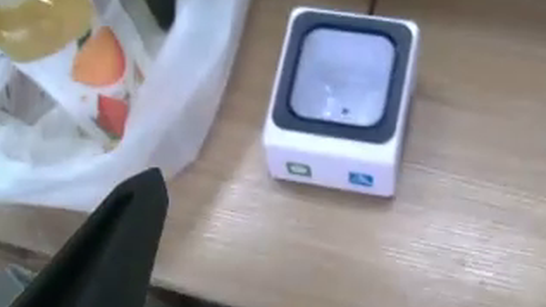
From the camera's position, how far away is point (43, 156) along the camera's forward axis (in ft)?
1.241

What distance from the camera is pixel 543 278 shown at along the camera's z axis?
359mm

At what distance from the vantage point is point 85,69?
1.273 ft

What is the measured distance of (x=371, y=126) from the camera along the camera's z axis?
0.364 meters

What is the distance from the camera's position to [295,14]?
40.0 centimetres

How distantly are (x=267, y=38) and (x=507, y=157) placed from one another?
0.211 metres

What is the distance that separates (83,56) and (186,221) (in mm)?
128

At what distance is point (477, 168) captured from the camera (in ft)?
1.306

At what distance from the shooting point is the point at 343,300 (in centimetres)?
37.0

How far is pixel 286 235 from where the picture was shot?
1.299 ft

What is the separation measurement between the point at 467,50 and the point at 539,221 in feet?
0.486

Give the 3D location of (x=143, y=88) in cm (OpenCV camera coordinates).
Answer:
(-8.6, -4.3, 40.0)

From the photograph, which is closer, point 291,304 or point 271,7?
point 291,304

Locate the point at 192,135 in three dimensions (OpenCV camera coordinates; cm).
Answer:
(-5.9, -1.3, 43.3)

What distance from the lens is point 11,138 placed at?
40.7 cm

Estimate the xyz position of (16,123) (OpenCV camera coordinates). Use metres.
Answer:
(-0.184, -0.020, 0.435)

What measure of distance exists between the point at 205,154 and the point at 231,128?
2.8 centimetres

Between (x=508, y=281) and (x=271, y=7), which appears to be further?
(x=271, y=7)

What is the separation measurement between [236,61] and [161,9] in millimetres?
74

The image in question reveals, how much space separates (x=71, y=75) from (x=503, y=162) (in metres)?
0.303
